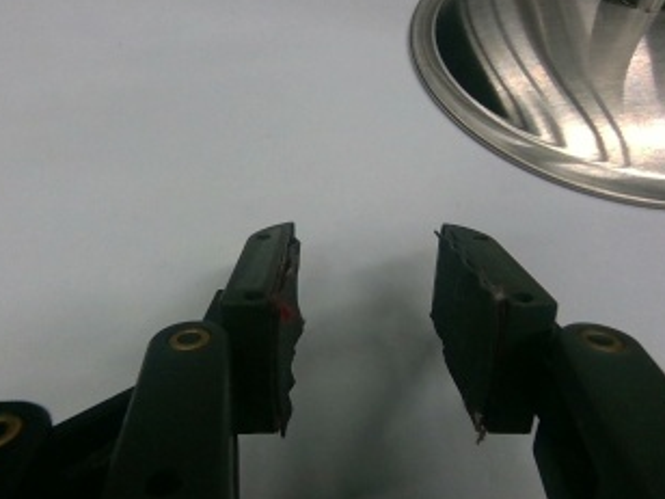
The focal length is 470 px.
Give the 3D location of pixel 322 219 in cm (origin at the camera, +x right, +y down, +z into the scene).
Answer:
(-0.3, -0.9, 13.5)

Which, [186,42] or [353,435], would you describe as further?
[186,42]

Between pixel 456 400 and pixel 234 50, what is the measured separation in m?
0.15

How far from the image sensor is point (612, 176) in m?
0.14

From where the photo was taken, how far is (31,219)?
0.449 feet

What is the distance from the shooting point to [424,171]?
0.14m

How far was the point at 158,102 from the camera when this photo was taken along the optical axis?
0.16 metres

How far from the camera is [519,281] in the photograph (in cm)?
7.2

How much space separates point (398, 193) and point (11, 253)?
0.11 metres

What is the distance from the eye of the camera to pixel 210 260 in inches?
5.04

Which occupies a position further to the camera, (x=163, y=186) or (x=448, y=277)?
(x=163, y=186)

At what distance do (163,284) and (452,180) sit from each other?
0.09 m

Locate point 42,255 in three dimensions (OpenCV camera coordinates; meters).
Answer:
(-0.082, 0.002, 0.130)

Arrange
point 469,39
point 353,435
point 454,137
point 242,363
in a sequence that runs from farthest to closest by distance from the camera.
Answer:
1. point 469,39
2. point 454,137
3. point 353,435
4. point 242,363

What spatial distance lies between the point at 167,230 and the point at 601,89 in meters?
0.15

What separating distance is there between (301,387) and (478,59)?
12.8 centimetres

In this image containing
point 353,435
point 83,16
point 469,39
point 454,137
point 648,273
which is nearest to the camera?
point 353,435

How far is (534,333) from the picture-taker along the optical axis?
0.07m

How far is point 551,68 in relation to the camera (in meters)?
0.16

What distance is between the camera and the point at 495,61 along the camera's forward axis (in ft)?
0.54

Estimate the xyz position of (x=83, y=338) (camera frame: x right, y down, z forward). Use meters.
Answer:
(-0.063, 0.022, 0.116)

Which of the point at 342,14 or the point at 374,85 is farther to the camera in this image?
the point at 342,14

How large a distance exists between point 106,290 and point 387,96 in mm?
109
